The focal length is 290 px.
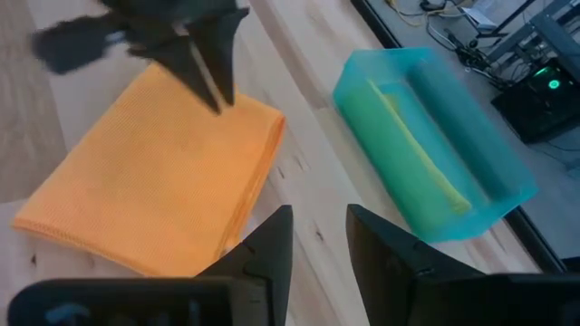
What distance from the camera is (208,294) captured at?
1.36 inches

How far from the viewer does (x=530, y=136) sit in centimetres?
221.1

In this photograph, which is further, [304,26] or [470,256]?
[304,26]

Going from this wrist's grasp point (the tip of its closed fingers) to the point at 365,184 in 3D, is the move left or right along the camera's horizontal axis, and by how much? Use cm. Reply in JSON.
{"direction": "right", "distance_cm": 8.1}

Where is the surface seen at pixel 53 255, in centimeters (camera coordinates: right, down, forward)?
(-17.3, 6.7, 21.3)

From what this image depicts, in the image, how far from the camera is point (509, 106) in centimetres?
228.5

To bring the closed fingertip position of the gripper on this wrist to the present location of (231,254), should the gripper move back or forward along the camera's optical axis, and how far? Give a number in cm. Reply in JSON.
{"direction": "back", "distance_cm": 4.2}

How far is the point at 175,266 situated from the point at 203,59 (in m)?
0.171

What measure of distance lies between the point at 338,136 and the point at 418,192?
0.118 m

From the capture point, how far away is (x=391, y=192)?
0.366 metres

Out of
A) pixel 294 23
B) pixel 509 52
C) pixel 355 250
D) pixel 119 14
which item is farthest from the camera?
pixel 509 52

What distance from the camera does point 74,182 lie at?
233mm

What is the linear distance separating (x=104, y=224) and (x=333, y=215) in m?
0.214

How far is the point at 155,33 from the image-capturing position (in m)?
0.193

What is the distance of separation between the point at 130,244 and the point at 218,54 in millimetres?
165

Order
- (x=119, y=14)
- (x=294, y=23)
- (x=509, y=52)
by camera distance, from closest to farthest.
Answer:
(x=119, y=14) < (x=294, y=23) < (x=509, y=52)

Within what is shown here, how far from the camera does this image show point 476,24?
9.062 feet

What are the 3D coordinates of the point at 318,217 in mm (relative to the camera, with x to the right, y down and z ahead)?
(30, 57, 314)

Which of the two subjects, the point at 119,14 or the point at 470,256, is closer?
the point at 119,14

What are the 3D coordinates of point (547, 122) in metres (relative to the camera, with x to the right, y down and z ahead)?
(1.875, -0.303, 2.125)

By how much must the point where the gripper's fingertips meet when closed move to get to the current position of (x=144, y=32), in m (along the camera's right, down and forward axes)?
(-0.105, -0.104, 0.080)

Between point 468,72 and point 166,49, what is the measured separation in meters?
2.893

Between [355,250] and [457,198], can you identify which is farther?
[457,198]

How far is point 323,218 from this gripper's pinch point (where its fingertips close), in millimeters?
212

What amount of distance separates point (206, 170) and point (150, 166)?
48 mm

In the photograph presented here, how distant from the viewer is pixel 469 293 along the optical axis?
0.044 meters

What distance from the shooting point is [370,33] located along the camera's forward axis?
0.538 meters
